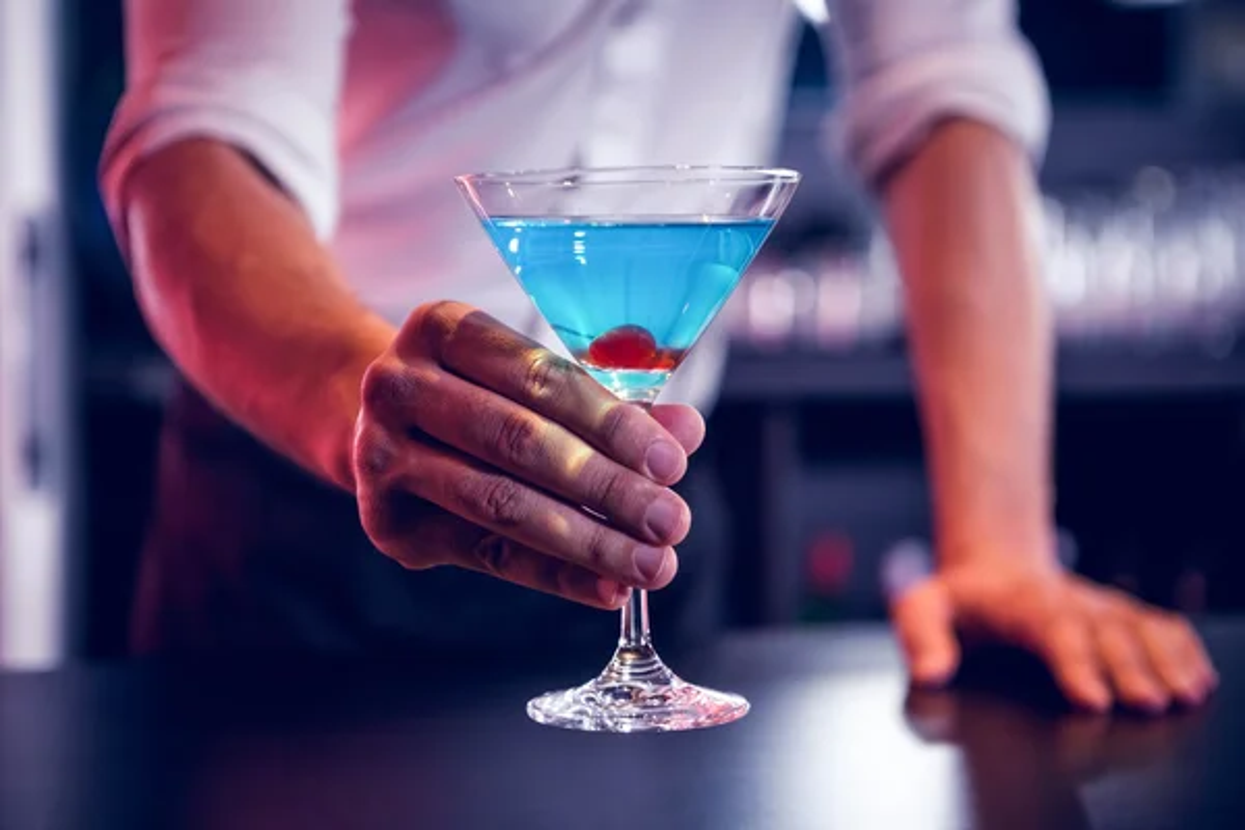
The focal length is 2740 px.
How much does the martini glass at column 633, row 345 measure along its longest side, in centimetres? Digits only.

17.5

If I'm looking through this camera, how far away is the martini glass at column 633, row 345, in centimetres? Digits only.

86.1

